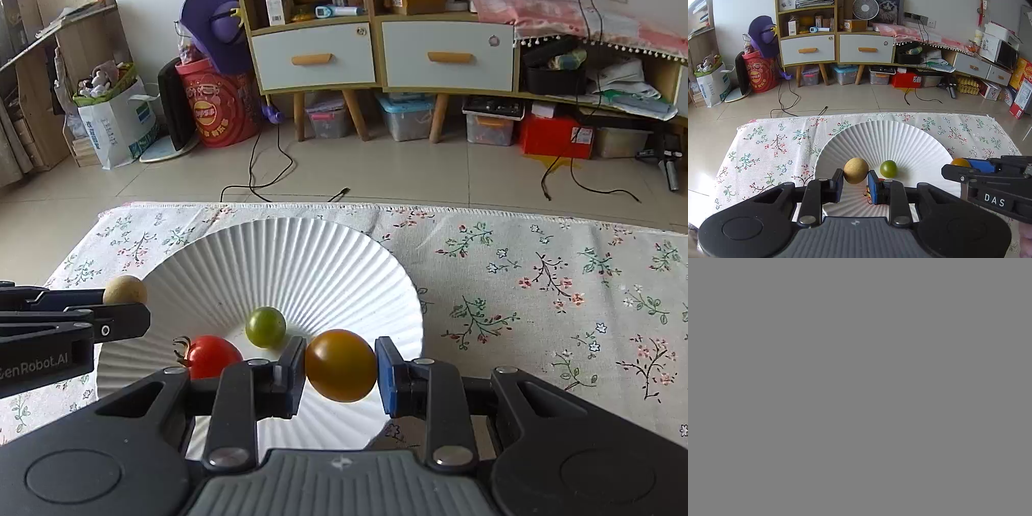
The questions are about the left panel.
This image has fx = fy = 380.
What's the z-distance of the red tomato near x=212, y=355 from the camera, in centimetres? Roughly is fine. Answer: 21 cm.
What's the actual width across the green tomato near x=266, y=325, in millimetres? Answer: 27 mm.
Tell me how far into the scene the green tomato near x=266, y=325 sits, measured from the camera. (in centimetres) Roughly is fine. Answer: 24 cm.
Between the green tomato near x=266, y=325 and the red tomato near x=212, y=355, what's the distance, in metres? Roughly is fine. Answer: 0.04 m.
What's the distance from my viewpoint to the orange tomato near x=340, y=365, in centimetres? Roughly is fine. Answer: 13 cm.
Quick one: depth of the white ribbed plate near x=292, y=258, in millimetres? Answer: 279 mm.
